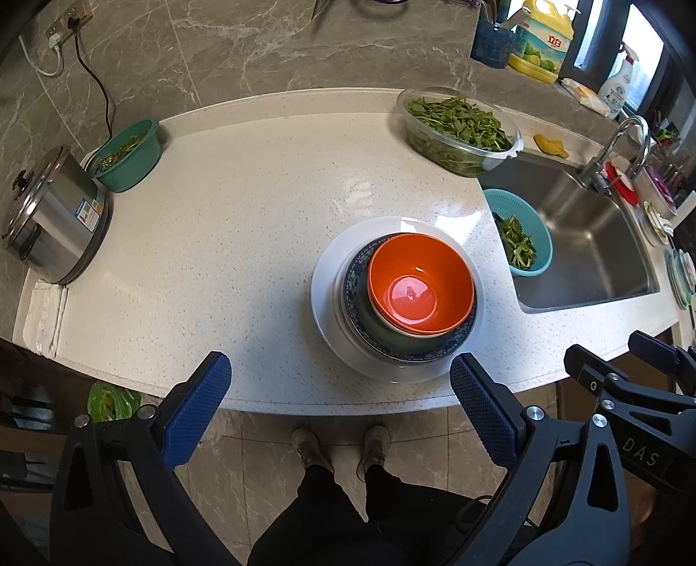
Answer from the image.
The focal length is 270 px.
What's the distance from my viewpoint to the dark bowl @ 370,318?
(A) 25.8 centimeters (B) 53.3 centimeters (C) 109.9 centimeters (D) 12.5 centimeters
A
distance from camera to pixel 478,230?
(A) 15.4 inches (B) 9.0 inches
A
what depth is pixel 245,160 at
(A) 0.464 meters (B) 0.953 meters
A
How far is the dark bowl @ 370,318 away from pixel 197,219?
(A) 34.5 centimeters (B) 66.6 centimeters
A
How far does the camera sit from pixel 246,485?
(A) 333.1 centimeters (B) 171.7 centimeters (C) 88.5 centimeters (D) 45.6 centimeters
C
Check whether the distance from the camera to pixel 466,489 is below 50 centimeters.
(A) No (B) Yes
A
